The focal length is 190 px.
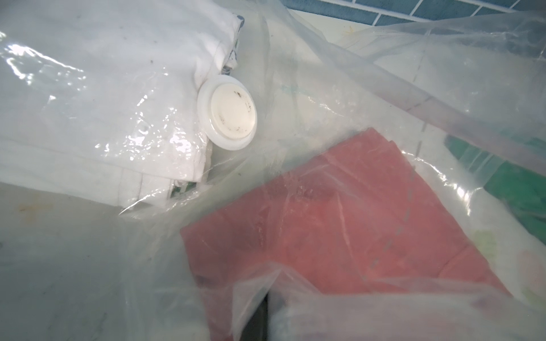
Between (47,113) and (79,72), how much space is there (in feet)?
0.08

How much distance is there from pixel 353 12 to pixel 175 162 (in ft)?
1.31

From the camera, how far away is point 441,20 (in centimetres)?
35.7

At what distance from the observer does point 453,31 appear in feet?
1.20

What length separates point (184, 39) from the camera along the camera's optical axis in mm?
126

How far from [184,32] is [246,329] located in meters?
0.16

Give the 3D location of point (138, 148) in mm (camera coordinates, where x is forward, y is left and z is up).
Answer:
(108, 74, 13)

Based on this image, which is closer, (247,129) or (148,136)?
(148,136)

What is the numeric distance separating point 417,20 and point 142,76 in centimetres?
48.0

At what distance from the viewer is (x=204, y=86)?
124 millimetres

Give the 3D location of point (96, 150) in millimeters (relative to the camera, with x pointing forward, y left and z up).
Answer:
(100, 91, 11)

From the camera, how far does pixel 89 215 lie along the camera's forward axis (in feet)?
0.45

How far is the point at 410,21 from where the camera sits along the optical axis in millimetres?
358

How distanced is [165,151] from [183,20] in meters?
0.09

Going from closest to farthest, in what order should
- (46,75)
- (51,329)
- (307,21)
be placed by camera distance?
(46,75), (51,329), (307,21)

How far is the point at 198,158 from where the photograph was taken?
124 millimetres

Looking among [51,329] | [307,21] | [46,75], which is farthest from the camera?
[307,21]

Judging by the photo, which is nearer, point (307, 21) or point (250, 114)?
point (250, 114)

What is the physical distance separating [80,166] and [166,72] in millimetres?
68

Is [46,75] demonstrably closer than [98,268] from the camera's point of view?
Yes

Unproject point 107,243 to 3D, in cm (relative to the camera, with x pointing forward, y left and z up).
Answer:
(13.7, 11.7, -4.7)

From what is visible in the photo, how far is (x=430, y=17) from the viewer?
13.93 inches

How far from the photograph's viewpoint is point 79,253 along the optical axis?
134 mm
